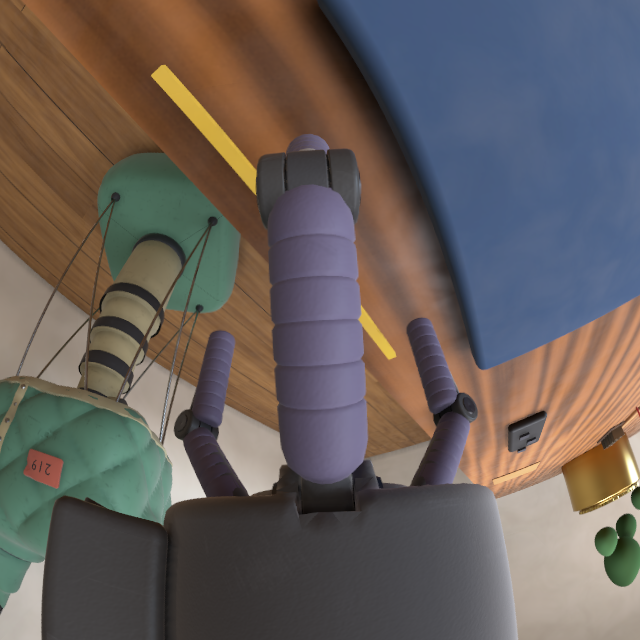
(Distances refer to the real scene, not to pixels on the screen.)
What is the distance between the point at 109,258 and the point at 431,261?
38.32 inches

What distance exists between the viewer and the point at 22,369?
84.5 centimetres

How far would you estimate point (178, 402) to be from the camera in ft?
5.200

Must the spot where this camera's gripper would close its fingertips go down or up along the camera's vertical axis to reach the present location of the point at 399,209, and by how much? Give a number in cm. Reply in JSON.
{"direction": "up", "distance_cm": 5.0}

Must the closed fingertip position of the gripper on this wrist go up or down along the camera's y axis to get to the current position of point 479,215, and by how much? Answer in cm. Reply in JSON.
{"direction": "up", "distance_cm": 3.9}

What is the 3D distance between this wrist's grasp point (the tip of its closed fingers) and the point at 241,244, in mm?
990

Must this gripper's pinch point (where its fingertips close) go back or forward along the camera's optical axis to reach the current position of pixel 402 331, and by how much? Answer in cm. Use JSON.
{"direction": "forward", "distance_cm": 11.8}

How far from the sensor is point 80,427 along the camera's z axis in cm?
31.5

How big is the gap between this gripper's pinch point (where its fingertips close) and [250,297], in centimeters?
114.5

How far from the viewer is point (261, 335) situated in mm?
1418

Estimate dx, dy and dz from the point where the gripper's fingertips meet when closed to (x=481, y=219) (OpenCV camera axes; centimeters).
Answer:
(8.5, -3.8, 0.7)

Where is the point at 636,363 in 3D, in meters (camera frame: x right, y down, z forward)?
(0.615, 0.084, 0.368)

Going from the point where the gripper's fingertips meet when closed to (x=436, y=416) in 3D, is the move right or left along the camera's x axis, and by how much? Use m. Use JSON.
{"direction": "right", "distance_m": 0.051}

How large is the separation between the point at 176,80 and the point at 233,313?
126.1cm

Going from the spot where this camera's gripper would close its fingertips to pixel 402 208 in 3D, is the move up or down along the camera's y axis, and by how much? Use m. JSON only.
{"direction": "up", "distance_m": 0.050}

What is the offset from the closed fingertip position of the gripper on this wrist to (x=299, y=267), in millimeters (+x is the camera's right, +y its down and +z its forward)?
(-2, 8, -91)

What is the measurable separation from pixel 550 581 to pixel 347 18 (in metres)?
3.064

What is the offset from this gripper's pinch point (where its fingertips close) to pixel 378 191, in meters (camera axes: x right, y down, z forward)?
(0.034, -0.057, 0.027)

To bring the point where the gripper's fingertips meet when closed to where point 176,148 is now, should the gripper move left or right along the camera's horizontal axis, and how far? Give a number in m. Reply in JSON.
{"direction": "left", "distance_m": 0.074}

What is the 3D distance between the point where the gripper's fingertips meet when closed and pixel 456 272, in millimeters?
92
